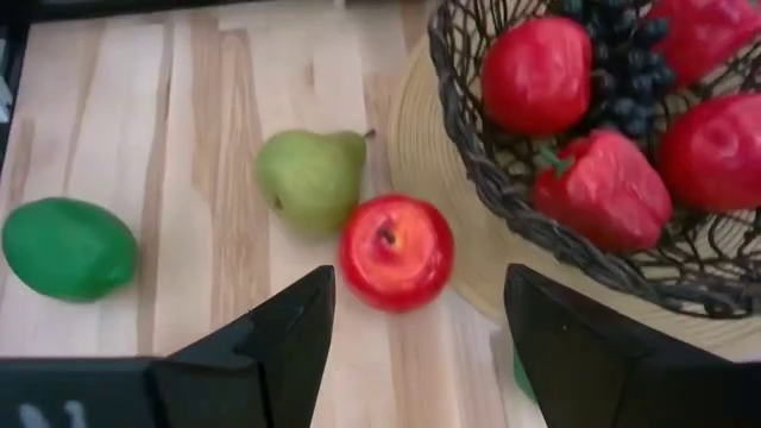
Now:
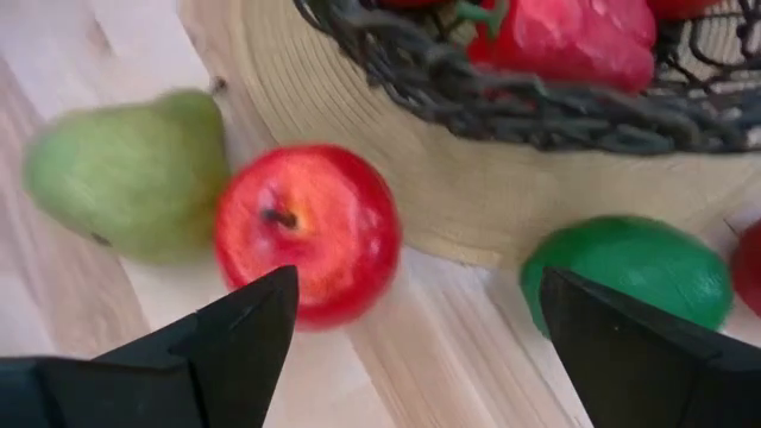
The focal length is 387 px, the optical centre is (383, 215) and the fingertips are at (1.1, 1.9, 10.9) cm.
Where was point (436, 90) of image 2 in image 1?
[502, 205]
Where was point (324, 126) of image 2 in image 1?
[427, 186]
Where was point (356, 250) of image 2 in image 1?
[421, 271]
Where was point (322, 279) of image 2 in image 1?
[396, 279]
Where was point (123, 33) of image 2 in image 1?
[325, 78]
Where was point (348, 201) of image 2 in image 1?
[429, 242]
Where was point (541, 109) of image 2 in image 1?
[556, 238]
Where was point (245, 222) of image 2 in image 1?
[367, 229]
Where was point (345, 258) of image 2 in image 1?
[413, 273]
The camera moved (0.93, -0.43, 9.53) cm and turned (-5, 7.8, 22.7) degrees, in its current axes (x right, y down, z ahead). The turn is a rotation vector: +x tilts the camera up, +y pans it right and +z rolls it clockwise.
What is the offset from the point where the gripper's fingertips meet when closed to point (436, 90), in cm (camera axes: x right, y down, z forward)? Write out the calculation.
In image 1: (502, 205)
Lens distortion: small
With the camera's turn undone = (502, 205) rotated by (5, -7.8, -22.7) degrees = (429, 138)
Shift in y = 138 - 90 = 48 px
Pixels from centre = 138 - 215 = -77 px
Depth = (focal length * move down - pixels from centre * move ahead) / shift = (387 * (-0.43) - (-77) * 9.53) / 48 = (-166.41 - (-733.81)) / 48 = 567.4 / 48 = 11.8 cm
Right of the camera = (x - centre x) * depth / focal length = (436 - 383) * 11.8 / 387 = 1.6 cm
Down from the camera = (y - centre y) * depth / focal length = (90 - 215) * 11.8 / 387 = -3.8 cm
Offset = (right, down, depth) - fingertips = (1.6, -3.8, 11.8) - (1.1, 1.9, 10.9) = (0.5, -5.7, 0.9) cm
Would closing now pinch that exact spot? no
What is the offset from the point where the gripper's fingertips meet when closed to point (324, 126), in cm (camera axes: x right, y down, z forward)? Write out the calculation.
In image 1: (427, 186)
Lens distortion: small
With the camera's turn undone = (427, 186) rotated by (5, -7.8, -22.7) degrees = (354, 148)
Shift in x = 354 - 324 = 30 px
Pixels from centre = 354 - 383 = -29 px
Depth = (focal length * move right - pixels from centre * move ahead) / shift = (387 * 0.93 - (-29) * 9.53) / 30 = (359.91 - (-276.37)) / 30 = 636.28 / 30 = 21.2 cm
Right of the camera = (x - centre x) * depth / focal length = (324 - 383) * 21.2 / 387 = -3.2 cm
Down from the camera = (y - centre y) * depth / focal length = (126 - 215) * 21.2 / 387 = -4.9 cm
Offset = (right, down, depth) - fingertips = (-3.2, -4.9, 21.2) - (1.1, 1.9, 10.9) = (-4.3, -6.8, 10.3) cm
Would closing now pinch that exact spot? no
